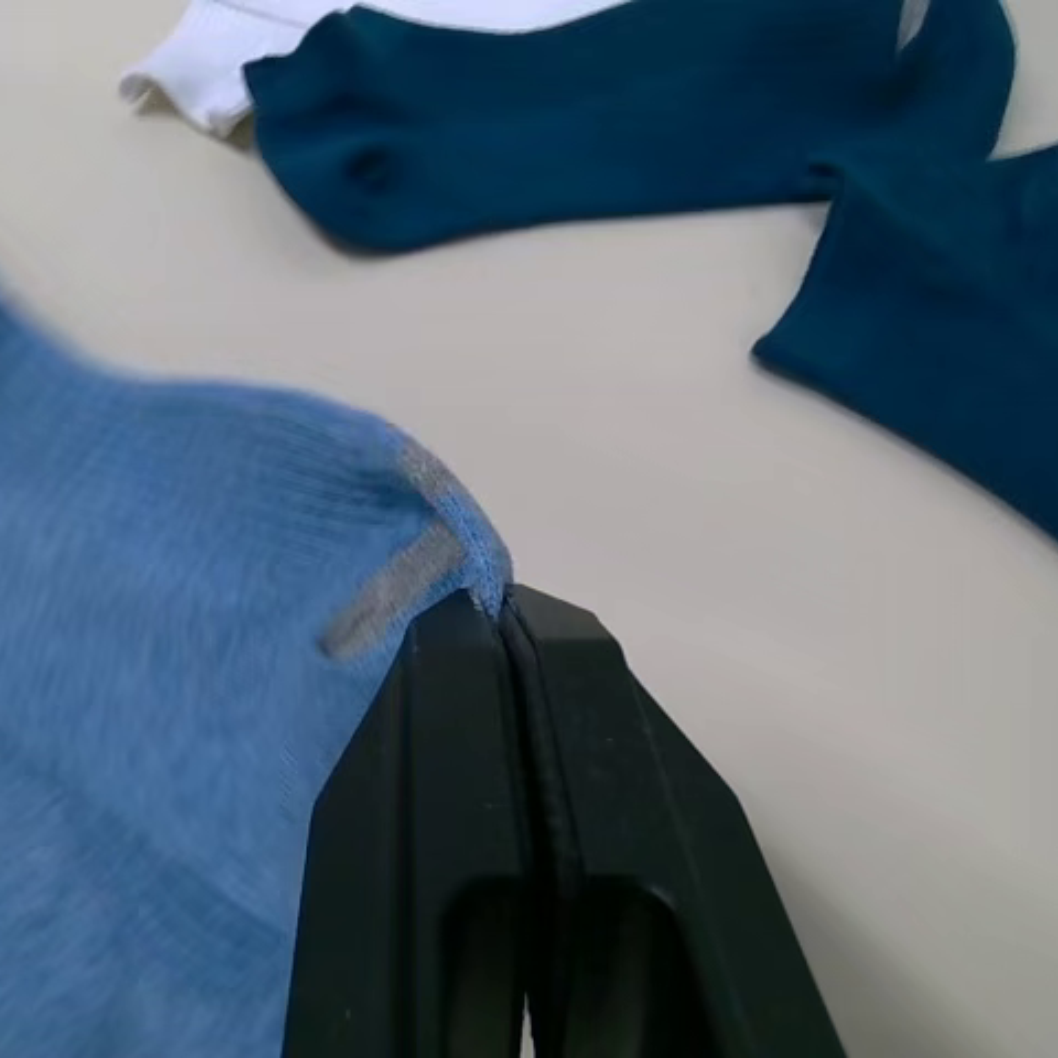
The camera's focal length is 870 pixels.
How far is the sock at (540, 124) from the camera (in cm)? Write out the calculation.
Actual span ≈ 19.3 cm
Edges: (256, 133), (1000, 110)
Span in the image = √((1000 − 256)² + (133 − 110)²) = 744 px
Distance = focal length × actual span / span in the image = 870 × 19.3 / 744 = 22.6 cm
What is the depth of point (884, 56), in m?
0.216
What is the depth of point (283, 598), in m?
0.148
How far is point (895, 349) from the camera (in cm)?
18.6
